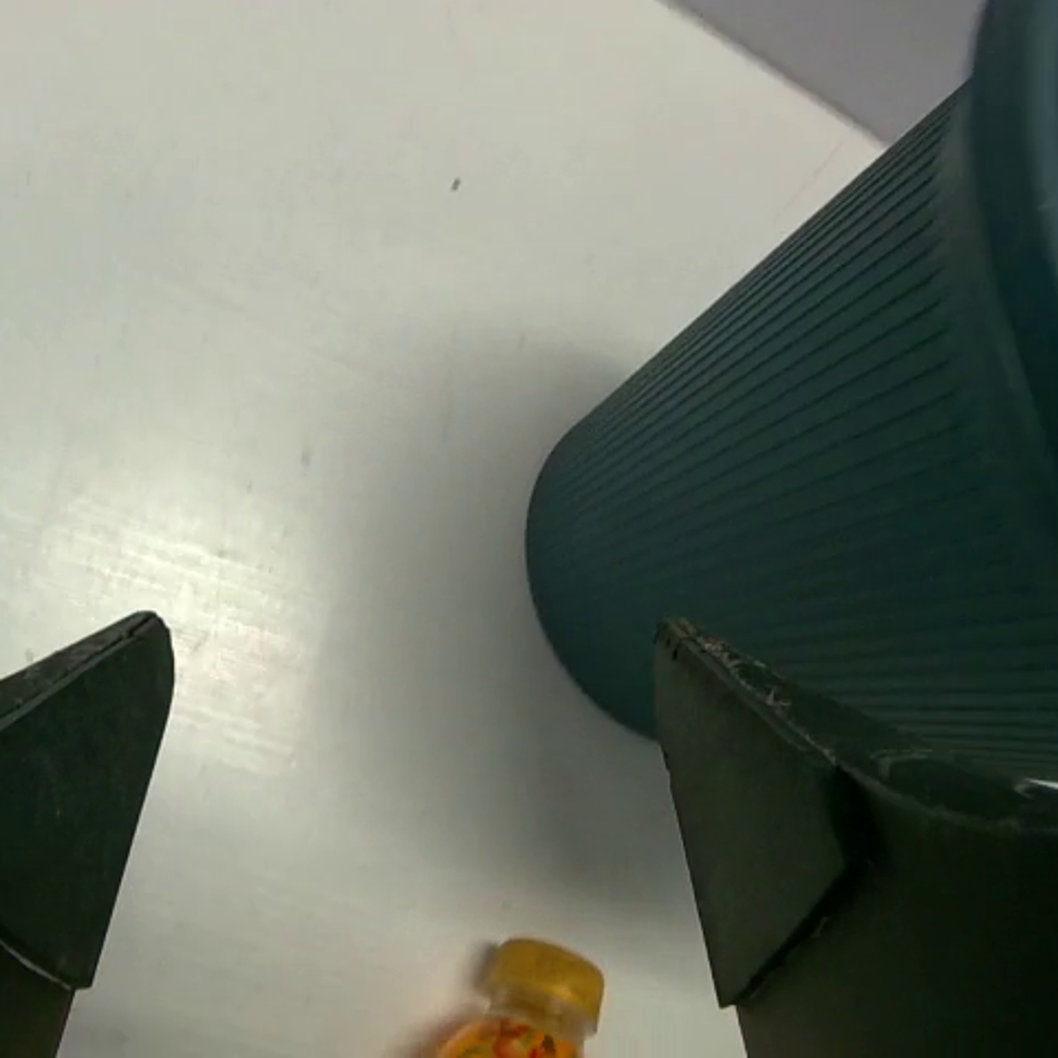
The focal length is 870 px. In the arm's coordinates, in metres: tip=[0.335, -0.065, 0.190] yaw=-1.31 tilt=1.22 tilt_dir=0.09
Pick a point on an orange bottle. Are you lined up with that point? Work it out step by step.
Orange bottle: at (541, 990)
Where the gripper would land if lowered straight down: (211, 719)
Offset right in the image ≈ 0.110 m
Offset up in the image ≈ -0.091 m
Image right, in the arm's axes = (cos(yaw), sin(yaw)) = (cos(-1.31), sin(-1.31)) = (0.258, -0.966)
Image up, in the arm's axes = (-sin(yaw), cos(yaw)) = (0.966, 0.258)
Move = offset right · image right + offset up · image up = 0.110 · (0.258, -0.966) + (-0.091) · (0.966, 0.258) = (-0.060, -0.130) m
Goal = tip + move = (0.335, -0.065) + (-0.060, -0.130) = (0.275, -0.195) m
Length of the move = √((-0.060)² + (-0.130)²) = 0.143 m
Lined up (within 0.02 m)? 0.143 ≥ 0.02, so no
